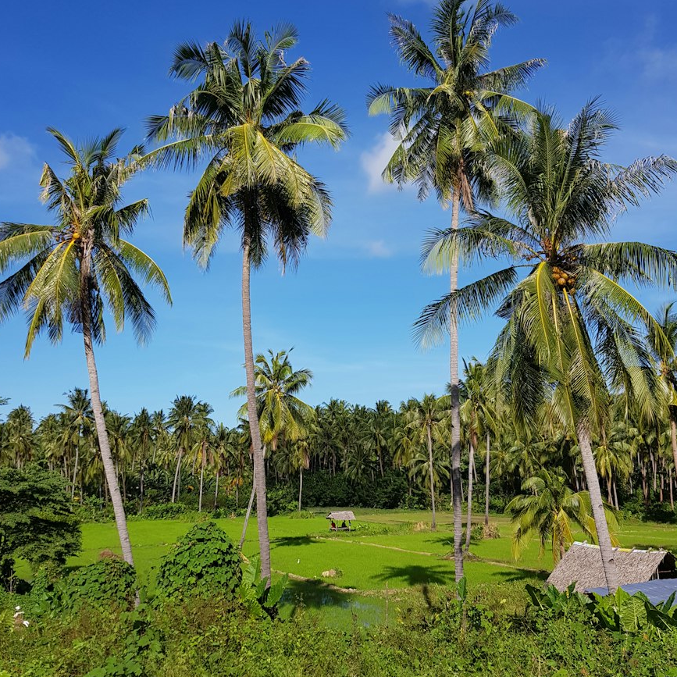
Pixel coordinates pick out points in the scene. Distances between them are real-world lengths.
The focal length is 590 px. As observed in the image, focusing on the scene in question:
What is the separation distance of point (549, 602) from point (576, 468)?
50.8 meters

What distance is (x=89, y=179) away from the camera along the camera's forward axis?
18.0 m

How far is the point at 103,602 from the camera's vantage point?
10696mm

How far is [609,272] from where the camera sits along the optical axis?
15.3 metres

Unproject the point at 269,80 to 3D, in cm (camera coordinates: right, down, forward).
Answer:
(-202, -758, 1700)

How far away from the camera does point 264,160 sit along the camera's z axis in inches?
589

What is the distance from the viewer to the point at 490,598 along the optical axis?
17524 millimetres

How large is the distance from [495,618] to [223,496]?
2634 inches

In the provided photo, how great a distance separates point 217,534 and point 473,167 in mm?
13219

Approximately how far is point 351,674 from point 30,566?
2115 cm

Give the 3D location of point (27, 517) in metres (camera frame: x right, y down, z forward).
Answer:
(-11.99, 6.89, 22.54)

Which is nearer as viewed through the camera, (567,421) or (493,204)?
(567,421)

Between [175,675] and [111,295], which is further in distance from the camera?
[111,295]

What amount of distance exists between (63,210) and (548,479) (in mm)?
21433

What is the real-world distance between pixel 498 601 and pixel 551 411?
607cm

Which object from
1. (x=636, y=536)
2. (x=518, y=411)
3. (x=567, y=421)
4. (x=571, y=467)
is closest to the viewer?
(x=567, y=421)

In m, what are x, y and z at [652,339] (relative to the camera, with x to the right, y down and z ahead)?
(8.68, 0.02, 16.37)

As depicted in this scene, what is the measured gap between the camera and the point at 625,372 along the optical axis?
15.1 meters

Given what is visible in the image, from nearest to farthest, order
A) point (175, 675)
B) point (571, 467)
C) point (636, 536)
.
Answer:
point (175, 675) < point (636, 536) < point (571, 467)

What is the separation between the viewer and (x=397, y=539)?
45.1m

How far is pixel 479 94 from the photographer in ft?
58.5

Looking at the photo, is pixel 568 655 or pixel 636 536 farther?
pixel 636 536

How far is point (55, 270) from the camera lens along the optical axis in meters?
16.5
